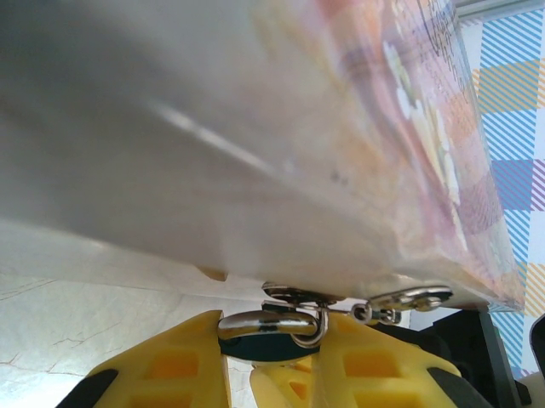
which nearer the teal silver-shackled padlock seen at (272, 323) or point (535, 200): The teal silver-shackled padlock seen at (272, 323).
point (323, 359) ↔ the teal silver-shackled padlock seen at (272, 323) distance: 1.2 cm.
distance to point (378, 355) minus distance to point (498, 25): -54.1 cm.
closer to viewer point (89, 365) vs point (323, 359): Point (323, 359).
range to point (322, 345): 7.2 cm.
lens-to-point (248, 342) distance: 7.8 cm.
